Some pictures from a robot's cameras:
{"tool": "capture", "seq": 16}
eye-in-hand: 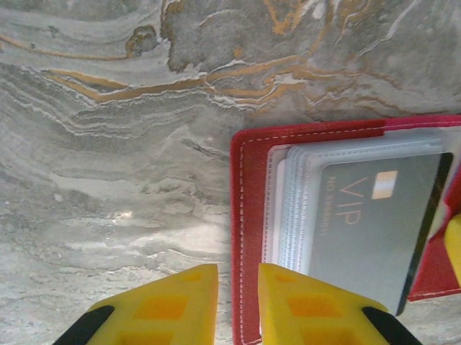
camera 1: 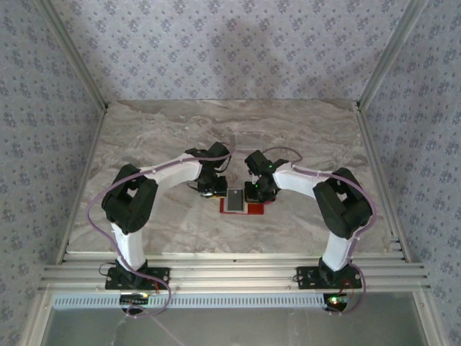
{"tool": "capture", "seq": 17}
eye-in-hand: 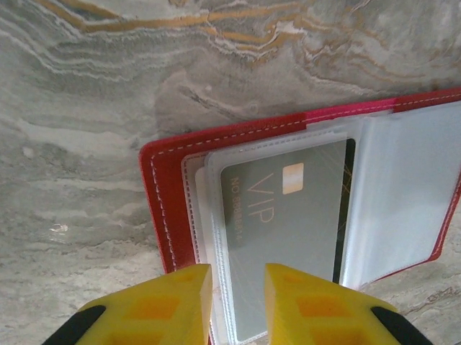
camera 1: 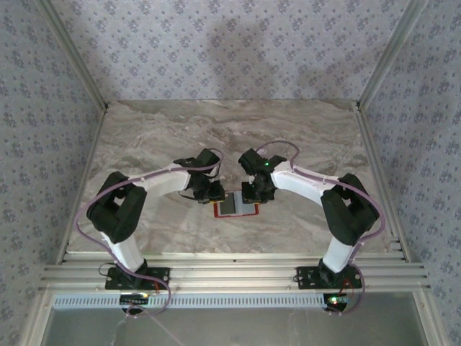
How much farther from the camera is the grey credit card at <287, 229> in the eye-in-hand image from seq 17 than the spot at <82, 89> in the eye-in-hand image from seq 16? 2.9cm
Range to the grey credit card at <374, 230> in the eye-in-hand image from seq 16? about 11.0cm
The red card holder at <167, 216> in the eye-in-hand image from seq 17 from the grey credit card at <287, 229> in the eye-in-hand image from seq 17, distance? about 4.7cm
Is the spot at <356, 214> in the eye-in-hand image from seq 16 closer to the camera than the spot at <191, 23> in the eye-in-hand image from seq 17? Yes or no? no
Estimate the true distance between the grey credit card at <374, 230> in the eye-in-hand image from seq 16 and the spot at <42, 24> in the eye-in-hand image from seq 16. about 12.7cm
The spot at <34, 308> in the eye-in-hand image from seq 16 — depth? about 10.8cm
